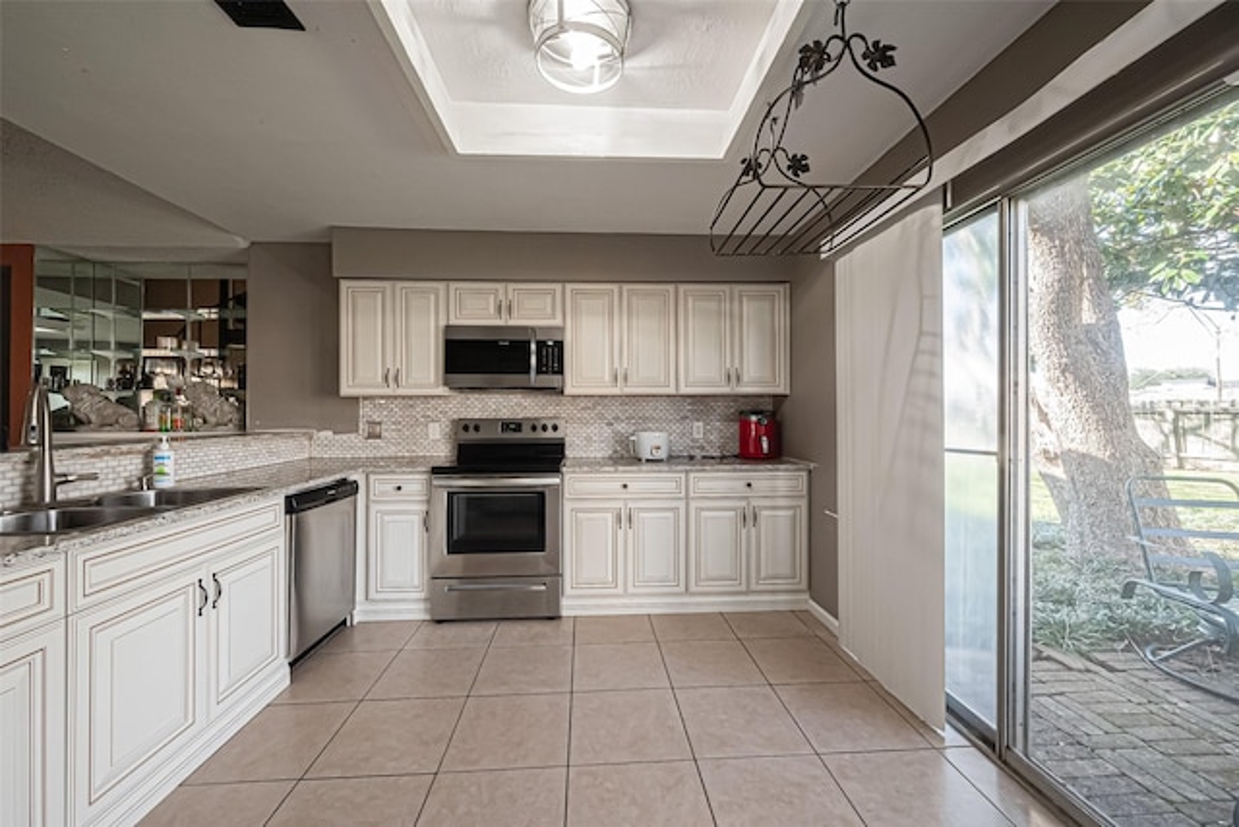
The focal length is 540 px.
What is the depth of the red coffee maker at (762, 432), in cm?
376.0
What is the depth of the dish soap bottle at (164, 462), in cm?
235.0
